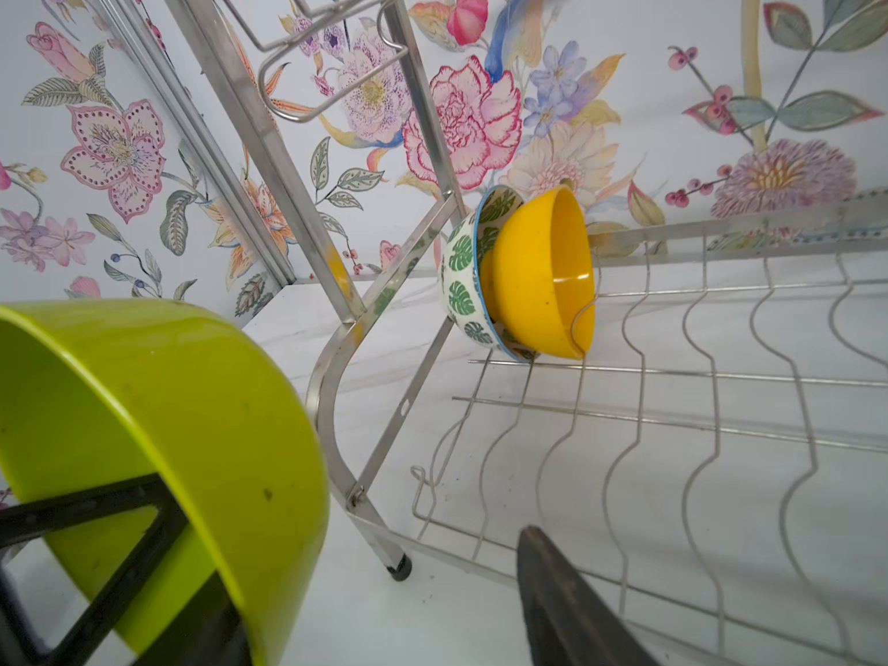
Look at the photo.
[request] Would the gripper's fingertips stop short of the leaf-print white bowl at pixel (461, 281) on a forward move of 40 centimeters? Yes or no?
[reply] No.
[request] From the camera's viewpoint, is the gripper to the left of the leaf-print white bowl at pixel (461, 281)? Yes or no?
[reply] Yes.
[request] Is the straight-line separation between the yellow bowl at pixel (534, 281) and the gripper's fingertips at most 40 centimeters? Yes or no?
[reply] Yes.
